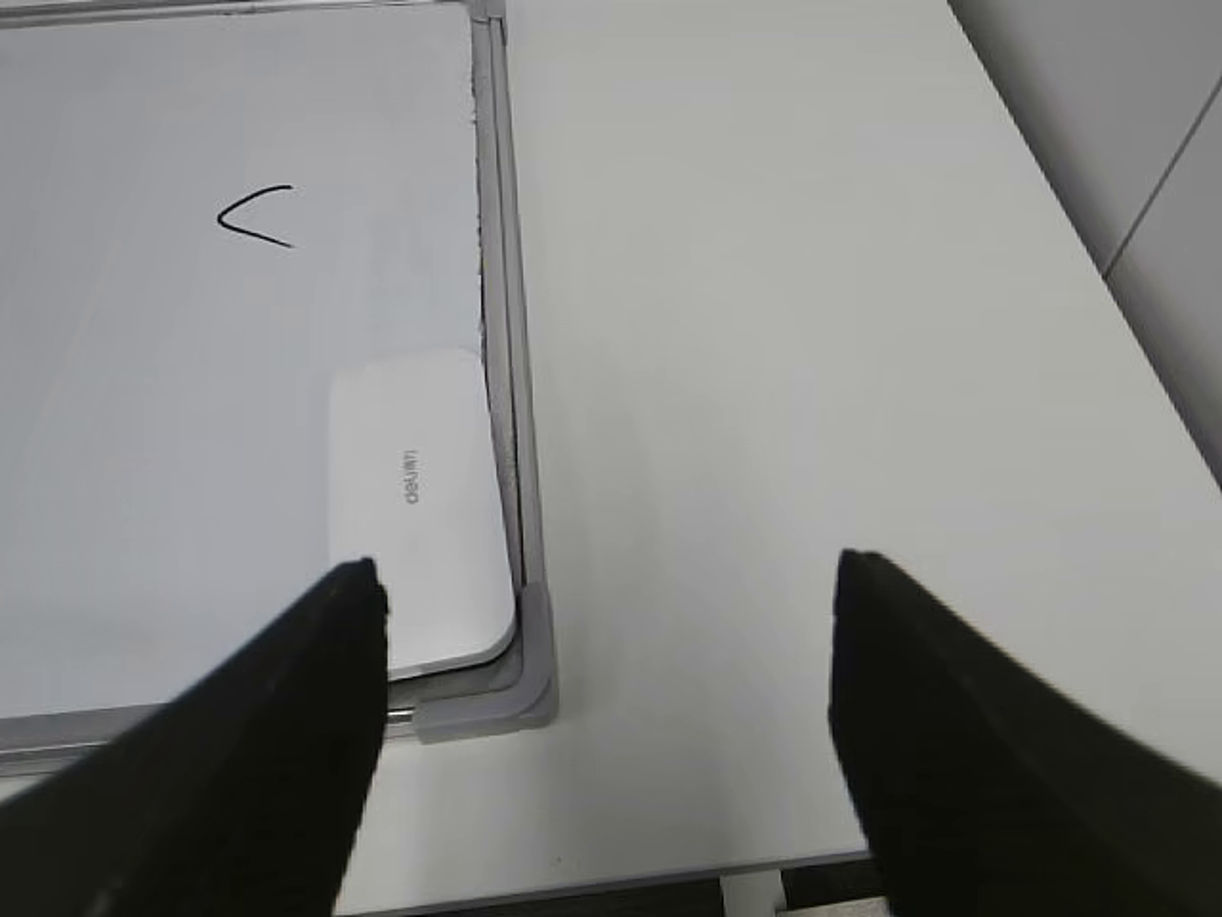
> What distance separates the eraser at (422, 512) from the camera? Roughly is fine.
~13 inches
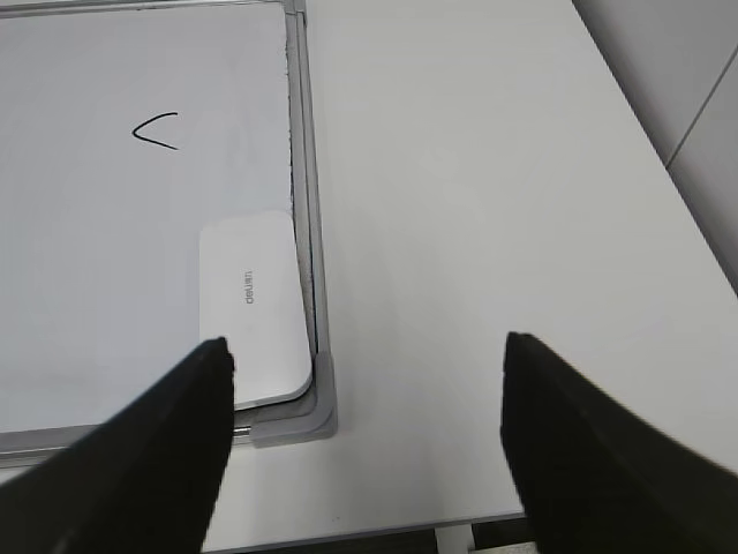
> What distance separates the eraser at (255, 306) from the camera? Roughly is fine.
~14 inches
